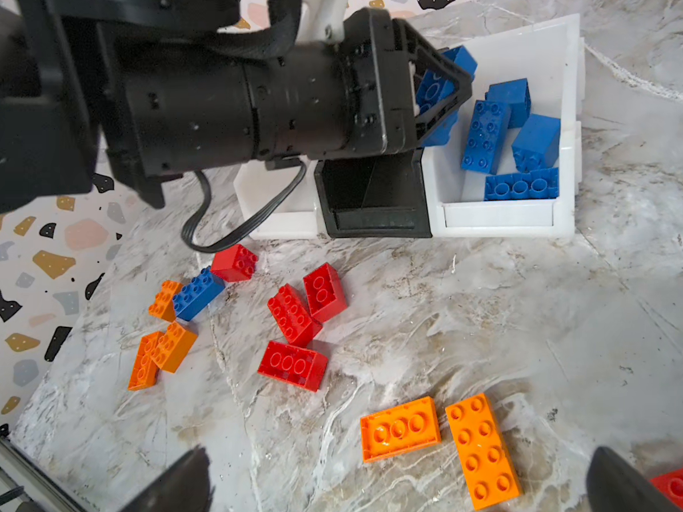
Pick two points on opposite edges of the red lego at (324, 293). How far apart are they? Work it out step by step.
Actual span ≈ 5.5 cm
Opposite edges: (317, 268), (331, 317)
Span in the image = √((331 - 317)² + (317 - 268)²) = 51 px
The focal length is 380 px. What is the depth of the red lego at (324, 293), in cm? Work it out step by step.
Distance from the camera = focal length × actual span / span in the image = 380 × 5.5 / 51 = 41.0 cm
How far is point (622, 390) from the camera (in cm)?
26.3
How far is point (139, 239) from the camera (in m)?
0.654
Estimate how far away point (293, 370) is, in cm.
36.4
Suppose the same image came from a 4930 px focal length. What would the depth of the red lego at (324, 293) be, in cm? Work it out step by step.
Distance from the camera = focal length × actual span / span in the image = 4930 × 5.5 / 51 = 531.7 cm
